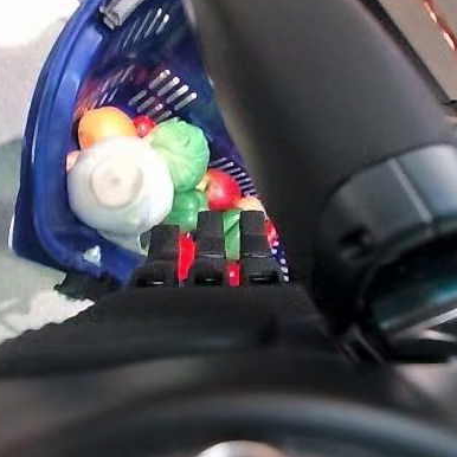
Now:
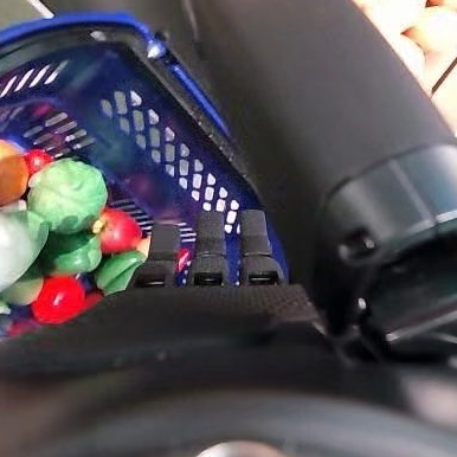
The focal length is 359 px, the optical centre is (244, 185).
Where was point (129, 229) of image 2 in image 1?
[230, 187]
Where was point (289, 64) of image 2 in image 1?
moved
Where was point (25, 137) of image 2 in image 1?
[129, 105]
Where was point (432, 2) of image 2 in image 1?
out of view
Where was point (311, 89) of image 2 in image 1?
moved
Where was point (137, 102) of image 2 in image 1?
hidden
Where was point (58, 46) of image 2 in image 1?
out of view
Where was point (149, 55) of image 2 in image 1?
out of view
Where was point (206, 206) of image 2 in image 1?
hidden
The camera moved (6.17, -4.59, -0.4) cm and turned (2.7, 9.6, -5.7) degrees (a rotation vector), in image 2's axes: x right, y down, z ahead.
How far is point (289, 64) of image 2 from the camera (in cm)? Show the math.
Match in image 1: it moved, so can't triangulate
Depth by eye: about 6.4 cm
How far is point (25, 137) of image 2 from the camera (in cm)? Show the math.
Match in image 1: (129, 105)
Lens distortion: small
Without the rotation = (129, 105) rotated by (-2.7, -9.6, 5.7) degrees = (68, 103)
Parallax in x = 68 - 25 = 43 px
Pixels from centre = 68 - 244 = -176 px
Depth = (focal length * move right - pixels from centre * move ahead) / parallax = (359 * 6.17 - (-176) * (-0.4)) / 43 = (2215.03 - 70.4) / 43 = 2144.63 / 43 = 49.9 cm
